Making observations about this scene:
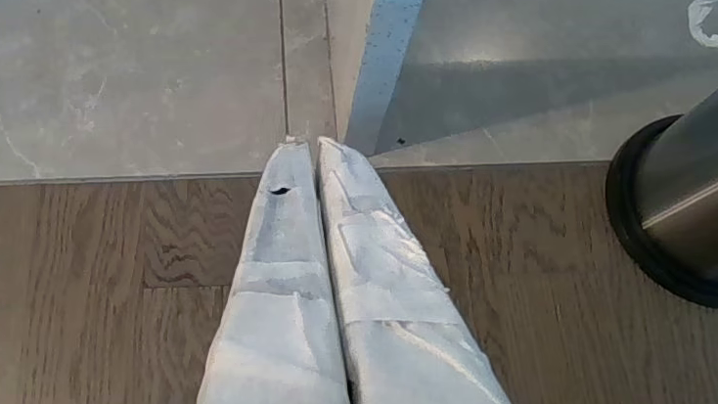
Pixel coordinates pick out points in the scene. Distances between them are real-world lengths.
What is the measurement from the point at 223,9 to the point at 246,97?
0.143 meters

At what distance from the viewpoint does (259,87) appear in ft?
2.639

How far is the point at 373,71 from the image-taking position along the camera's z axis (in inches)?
23.80

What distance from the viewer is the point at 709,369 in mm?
746

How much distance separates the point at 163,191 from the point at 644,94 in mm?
614

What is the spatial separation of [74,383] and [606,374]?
567mm

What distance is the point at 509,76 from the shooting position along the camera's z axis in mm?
853

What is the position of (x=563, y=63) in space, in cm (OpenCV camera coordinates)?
(25.8, -17.9, 86.9)

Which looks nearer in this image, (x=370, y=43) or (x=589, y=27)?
(x=370, y=43)

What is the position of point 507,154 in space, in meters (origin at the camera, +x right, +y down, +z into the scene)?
(0.174, -0.058, 0.811)

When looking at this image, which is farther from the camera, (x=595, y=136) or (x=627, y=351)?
(x=595, y=136)

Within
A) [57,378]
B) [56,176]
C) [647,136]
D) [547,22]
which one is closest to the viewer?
[57,378]

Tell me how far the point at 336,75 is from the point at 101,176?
1.019 ft

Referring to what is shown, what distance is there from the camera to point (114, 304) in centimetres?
67.5

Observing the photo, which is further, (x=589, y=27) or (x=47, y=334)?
(x=589, y=27)

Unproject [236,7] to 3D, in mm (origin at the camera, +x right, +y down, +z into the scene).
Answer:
(-169, -265, 847)

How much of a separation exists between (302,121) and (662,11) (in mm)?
512

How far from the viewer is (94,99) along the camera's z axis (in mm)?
767

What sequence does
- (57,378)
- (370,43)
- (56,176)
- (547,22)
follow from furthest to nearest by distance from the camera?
(547,22) → (56,176) → (57,378) → (370,43)

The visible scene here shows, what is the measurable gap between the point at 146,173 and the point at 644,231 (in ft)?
1.873

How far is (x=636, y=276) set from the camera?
77.4cm

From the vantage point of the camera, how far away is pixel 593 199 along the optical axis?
803 mm

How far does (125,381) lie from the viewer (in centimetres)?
64.7
